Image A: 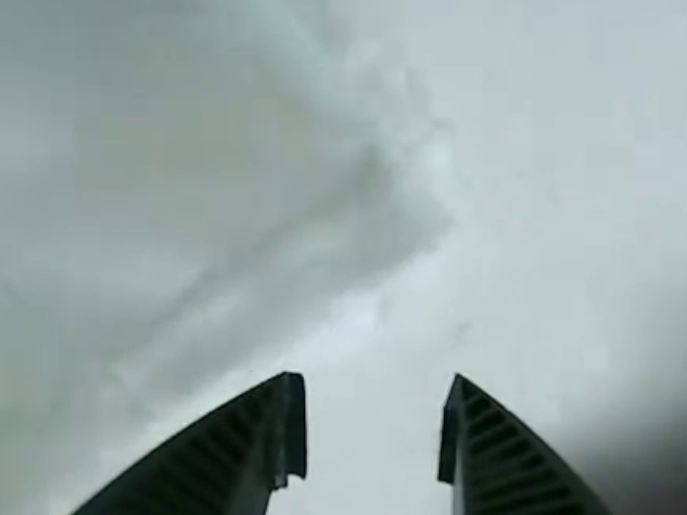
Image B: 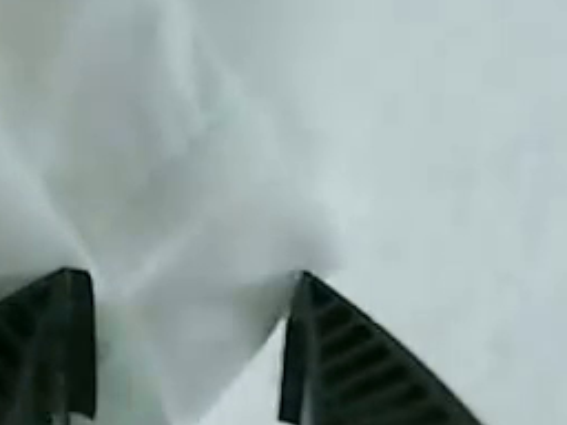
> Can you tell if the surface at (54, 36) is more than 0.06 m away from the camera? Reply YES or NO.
YES.
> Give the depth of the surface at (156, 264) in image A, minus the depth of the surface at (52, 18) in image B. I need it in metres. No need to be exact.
0.06 m.
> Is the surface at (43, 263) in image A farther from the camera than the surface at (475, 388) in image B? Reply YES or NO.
YES.
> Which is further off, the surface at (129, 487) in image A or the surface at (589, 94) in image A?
The surface at (589, 94) in image A.
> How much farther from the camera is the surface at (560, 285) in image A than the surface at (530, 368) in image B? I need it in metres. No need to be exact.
0.04 m.
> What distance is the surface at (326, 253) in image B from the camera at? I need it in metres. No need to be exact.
0.14 m.
